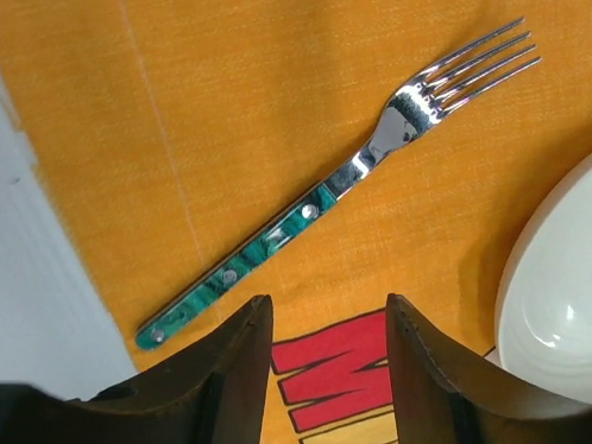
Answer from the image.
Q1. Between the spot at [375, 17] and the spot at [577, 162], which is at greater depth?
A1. The spot at [577, 162]

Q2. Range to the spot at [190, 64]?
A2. 177 millimetres

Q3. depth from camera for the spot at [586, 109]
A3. 210 millimetres

